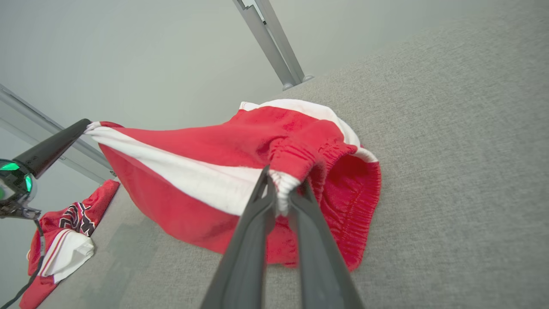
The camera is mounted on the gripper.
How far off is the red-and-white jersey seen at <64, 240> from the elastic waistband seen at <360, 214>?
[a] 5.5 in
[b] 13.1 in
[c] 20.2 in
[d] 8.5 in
c
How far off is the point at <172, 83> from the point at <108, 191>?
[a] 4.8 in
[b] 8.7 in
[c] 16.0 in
c
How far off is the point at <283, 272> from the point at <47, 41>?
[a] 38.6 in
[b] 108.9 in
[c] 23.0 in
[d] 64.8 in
a
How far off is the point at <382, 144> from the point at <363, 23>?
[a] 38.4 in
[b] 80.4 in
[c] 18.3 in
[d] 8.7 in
c
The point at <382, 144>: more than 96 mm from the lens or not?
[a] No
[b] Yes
b
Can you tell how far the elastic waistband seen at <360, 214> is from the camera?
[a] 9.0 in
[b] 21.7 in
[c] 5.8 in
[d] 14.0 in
c
